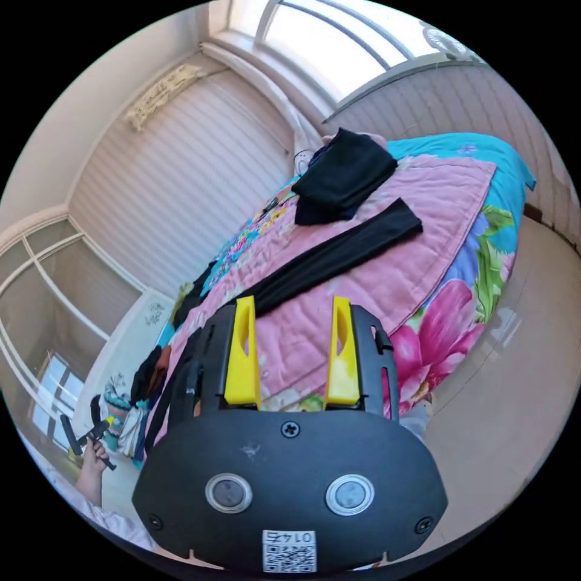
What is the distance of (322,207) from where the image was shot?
1.594ft

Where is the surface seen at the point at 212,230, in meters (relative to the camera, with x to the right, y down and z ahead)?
(-0.994, -0.835, 1.955)

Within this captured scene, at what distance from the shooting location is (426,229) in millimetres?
234

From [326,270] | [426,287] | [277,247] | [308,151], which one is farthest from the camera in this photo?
[308,151]

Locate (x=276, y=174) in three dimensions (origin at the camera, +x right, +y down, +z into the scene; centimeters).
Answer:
(-17.9, -152.6, 181.9)

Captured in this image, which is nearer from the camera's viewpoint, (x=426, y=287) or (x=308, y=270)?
(x=426, y=287)

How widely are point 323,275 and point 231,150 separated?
220.1 centimetres

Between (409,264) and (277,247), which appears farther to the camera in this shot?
(277,247)

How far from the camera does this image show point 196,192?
5.444 feet

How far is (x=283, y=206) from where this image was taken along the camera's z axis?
110.2 centimetres

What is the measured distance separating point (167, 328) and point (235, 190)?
70.21 inches

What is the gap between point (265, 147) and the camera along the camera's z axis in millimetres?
1609

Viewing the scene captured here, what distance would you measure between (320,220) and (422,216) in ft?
1.103

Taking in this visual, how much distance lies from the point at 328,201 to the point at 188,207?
202.0 cm

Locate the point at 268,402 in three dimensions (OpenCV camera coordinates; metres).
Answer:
(-0.040, 0.192, 0.275)

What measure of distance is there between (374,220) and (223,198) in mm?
2051

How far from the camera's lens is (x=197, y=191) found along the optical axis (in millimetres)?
1658

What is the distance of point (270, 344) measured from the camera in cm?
34.6

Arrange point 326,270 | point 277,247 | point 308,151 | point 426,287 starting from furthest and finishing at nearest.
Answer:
point 308,151, point 277,247, point 326,270, point 426,287

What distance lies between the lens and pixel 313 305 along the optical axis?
0.332 meters

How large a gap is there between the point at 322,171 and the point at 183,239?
6.757 feet

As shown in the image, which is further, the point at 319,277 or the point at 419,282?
the point at 319,277

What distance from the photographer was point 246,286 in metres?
0.642
